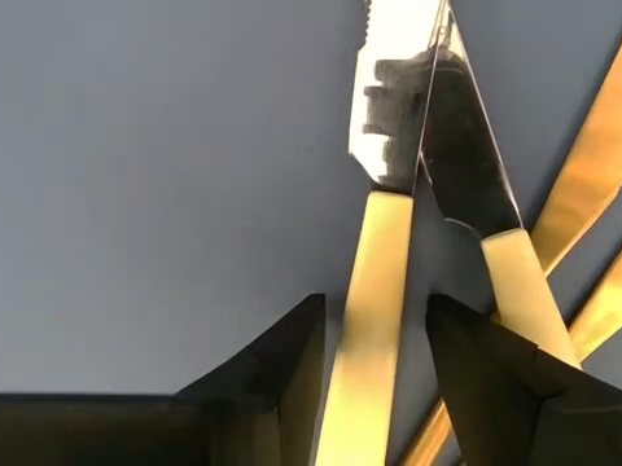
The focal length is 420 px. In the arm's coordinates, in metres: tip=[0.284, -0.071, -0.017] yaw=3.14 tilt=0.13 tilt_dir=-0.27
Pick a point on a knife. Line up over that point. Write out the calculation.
Knife: at (366, 298)
Going straight down, the gripper lands at: (377, 310)
Error right in the picture ≈ -0.003 m
Error up in the picture ≈ 0.008 m
Picture right, in the arm's axes = (cos(yaw), sin(yaw)) = (cos(3.14), sin(3.14)) = (-1.000, 0.002)
Picture up, in the arm's axes = (-sin(yaw), cos(yaw)) = (-0.002, -1.000)
Move = error right · picture right + error up · picture up = -0.003 · (-1.000, 0.002) + 0.008 · (-0.002, -1.000) = (0.003, -0.008) m
Goal = tip + move = (0.284, -0.071) + (0.003, -0.008) = (0.287, -0.079) m
Length of the move = √(0.003² + (-0.008)²) = 0.009 m
Lined up before moving (within 0.02 m)? 0.009 < 0.02, so yes
